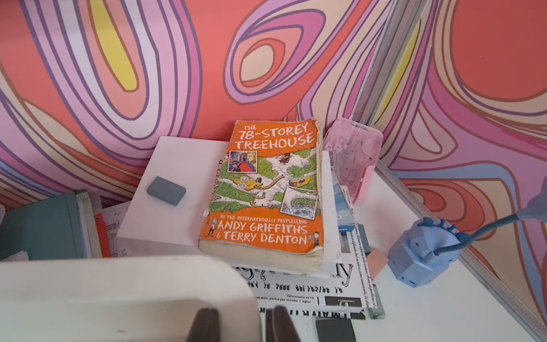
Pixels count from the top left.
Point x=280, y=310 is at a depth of 8 cm.
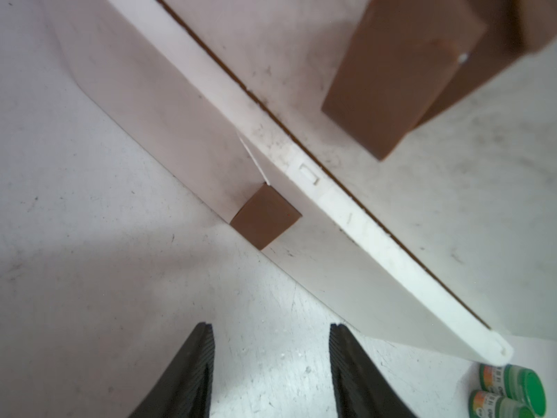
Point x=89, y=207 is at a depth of 12 cm.
